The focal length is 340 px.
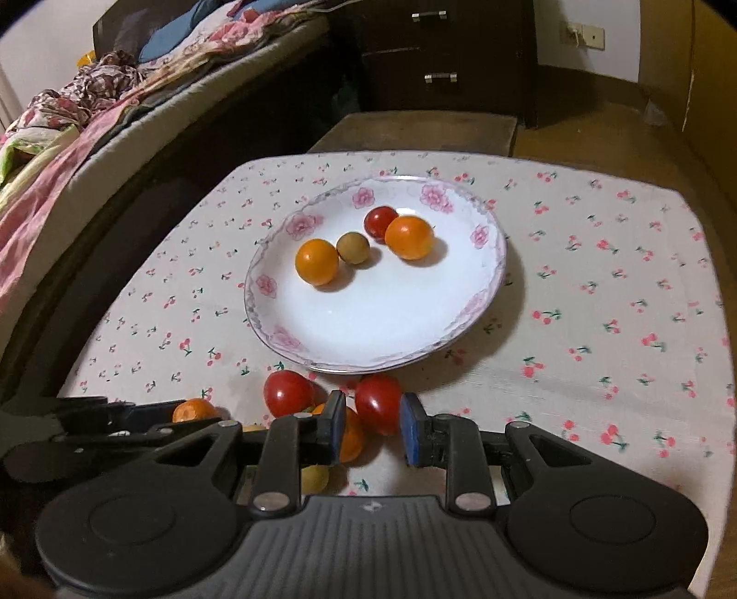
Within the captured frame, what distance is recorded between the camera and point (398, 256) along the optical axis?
0.859ft

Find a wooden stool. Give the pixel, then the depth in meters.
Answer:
(415, 132), 0.419 meters

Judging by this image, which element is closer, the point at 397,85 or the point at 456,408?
the point at 456,408

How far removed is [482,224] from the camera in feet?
0.76

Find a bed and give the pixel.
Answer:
(92, 115)

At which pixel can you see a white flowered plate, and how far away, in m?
(383, 332), 0.227 m

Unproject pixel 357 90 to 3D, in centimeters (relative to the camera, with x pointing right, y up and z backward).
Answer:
(-4.6, 71.2, -89.3)

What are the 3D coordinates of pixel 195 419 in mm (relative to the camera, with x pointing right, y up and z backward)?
(-108, -61, -184)

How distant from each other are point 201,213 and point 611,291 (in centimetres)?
46.2

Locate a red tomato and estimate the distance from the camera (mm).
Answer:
(379, 402), 155 mm

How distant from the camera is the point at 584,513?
1.84 inches

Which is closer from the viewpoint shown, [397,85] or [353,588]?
[353,588]

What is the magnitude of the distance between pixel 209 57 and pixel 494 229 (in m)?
0.62

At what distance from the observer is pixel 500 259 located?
7.95 inches

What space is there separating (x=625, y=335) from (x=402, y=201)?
0.686 feet

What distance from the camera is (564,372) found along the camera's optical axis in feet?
0.61

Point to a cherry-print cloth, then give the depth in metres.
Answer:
(599, 295), 0.205 metres

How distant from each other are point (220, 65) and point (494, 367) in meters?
0.69

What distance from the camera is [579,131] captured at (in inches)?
31.82

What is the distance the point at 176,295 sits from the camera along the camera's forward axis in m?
0.31

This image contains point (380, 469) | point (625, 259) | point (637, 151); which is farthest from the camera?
point (637, 151)

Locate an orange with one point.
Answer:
[353, 436]

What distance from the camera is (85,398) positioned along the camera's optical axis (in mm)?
172
